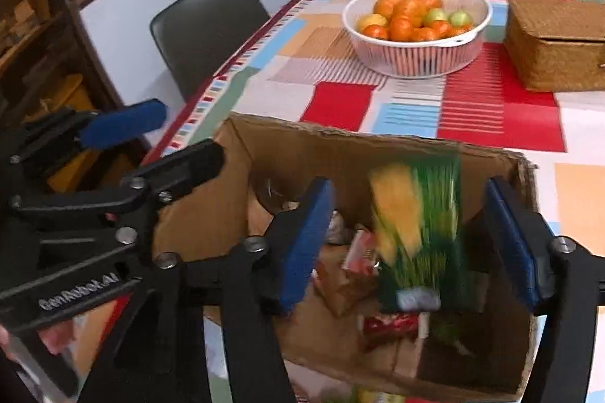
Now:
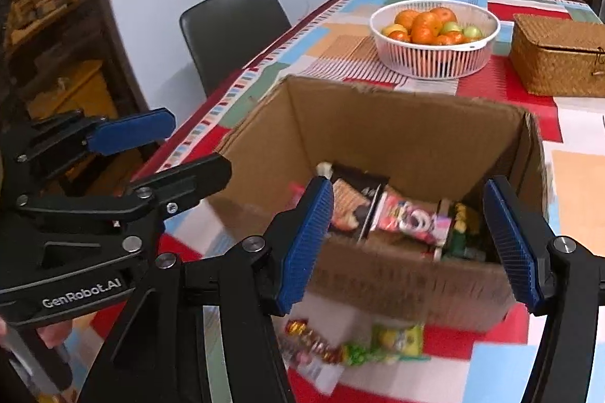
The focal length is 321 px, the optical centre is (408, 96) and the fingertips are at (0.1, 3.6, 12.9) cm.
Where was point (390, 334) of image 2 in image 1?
[370, 393]
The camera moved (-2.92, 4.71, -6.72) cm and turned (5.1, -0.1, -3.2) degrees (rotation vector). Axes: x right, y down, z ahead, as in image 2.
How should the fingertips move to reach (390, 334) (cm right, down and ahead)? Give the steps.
Match in image 1: (370, 393)
Lens distortion: too large to triangulate
Depth ≈ 21.6 cm
Right of the camera ≈ -1.5 cm
Down from the camera ≈ 20.1 cm
From the fingertips = (right, down, depth) − fingertips = (-1.5, 20.1, 21.6) − (0.1, 3.6, 12.9) = (-1.6, 16.5, 8.7) cm
Is that point where the fingertips would close? no
